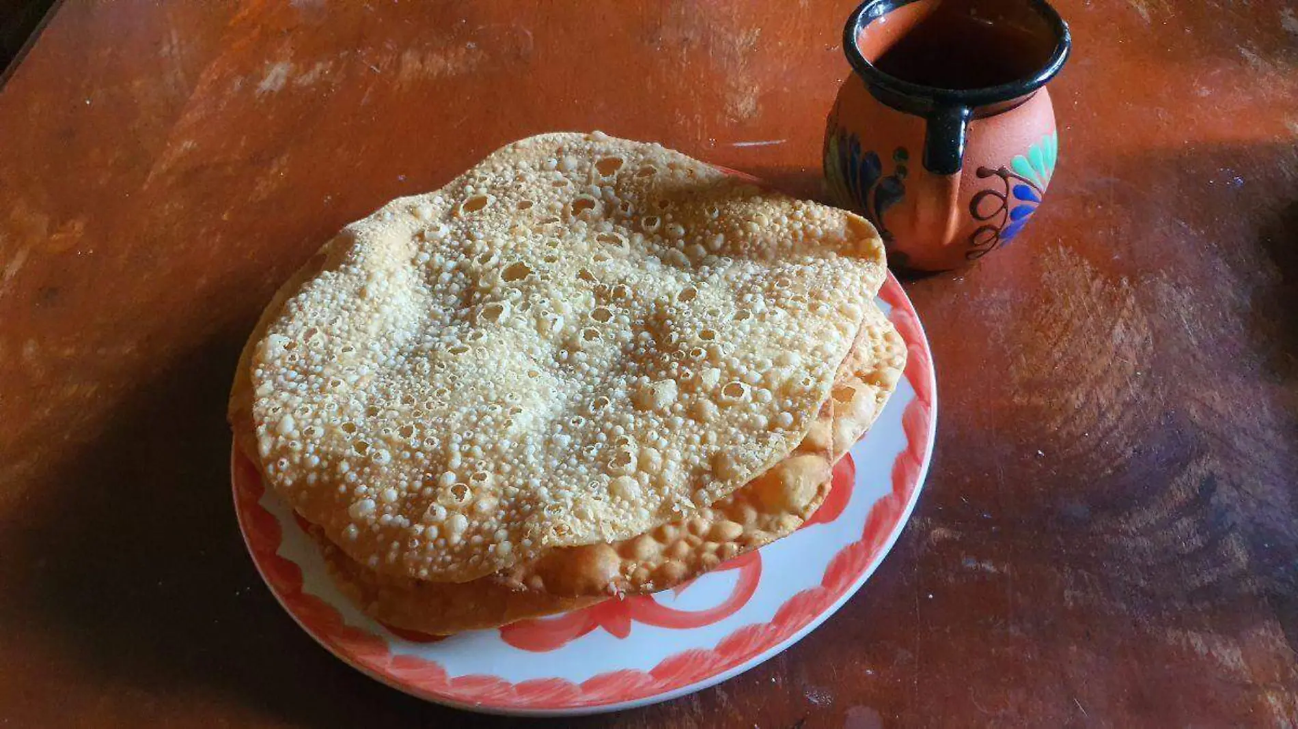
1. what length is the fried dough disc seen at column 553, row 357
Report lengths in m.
0.226
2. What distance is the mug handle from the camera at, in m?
0.446
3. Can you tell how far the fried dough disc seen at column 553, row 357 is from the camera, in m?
0.434
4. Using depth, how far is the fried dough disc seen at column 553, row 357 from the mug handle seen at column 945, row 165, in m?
0.158
